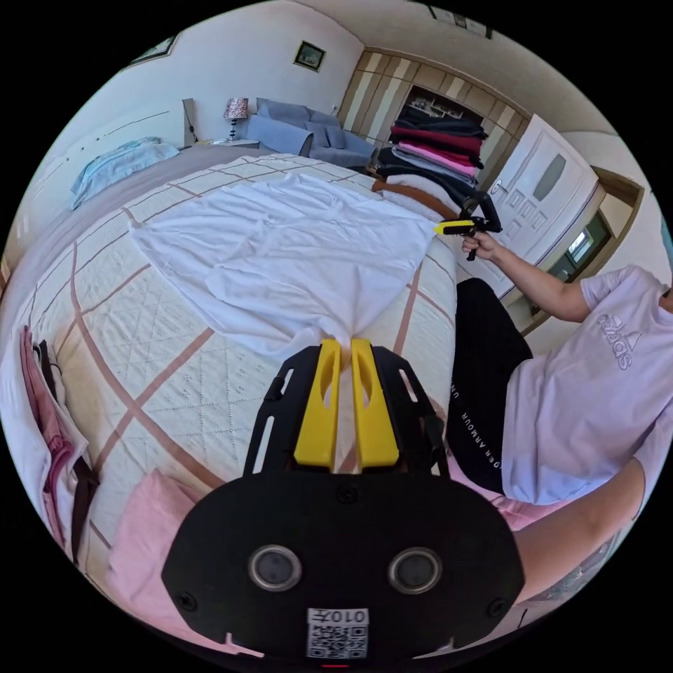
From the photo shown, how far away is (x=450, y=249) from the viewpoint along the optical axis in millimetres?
592

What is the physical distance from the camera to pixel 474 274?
2.040m

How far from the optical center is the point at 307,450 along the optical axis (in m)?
0.064

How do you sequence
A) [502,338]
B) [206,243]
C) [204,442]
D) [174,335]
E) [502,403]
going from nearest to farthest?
[204,442]
[174,335]
[206,243]
[502,403]
[502,338]

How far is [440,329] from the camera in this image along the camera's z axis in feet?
1.093

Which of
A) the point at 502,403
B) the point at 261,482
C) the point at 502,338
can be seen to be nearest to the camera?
the point at 261,482

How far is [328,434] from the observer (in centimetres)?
7.0

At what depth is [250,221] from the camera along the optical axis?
1.132 feet

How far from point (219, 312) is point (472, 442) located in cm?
58.3

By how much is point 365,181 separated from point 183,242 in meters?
0.900

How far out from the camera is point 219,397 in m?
0.173

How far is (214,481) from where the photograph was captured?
0.130m

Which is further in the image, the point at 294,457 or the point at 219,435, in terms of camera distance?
the point at 219,435

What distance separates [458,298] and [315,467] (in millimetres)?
741

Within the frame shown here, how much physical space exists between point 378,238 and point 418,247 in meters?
0.116

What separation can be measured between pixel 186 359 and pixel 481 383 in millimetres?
619

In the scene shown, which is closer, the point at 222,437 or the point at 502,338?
the point at 222,437

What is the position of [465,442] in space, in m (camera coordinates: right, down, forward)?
(0.325, 0.252, 0.402)

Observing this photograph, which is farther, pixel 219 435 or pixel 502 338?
pixel 502 338

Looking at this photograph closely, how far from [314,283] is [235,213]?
0.295m

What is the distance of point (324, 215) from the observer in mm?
426

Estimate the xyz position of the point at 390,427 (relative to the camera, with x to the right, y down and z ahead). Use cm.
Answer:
(2.0, 3.3, 7.1)

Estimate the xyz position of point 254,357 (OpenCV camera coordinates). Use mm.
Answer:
(-92, 16, 206)
